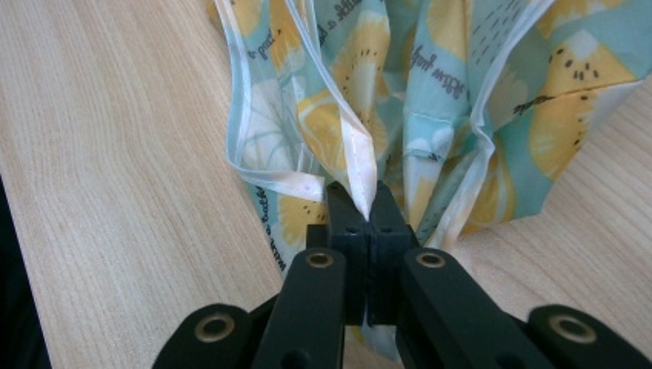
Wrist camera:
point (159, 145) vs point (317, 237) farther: Point (159, 145)
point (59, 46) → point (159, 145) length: 7.7 cm
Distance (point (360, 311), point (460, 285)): 2.7 cm
